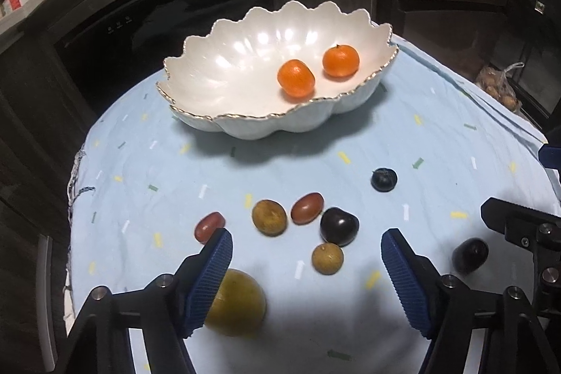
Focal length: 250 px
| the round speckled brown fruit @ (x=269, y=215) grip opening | 1 in. |
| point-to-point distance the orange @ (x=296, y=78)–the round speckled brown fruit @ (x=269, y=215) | 6 in. |
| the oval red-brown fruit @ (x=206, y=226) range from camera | 7 in. |
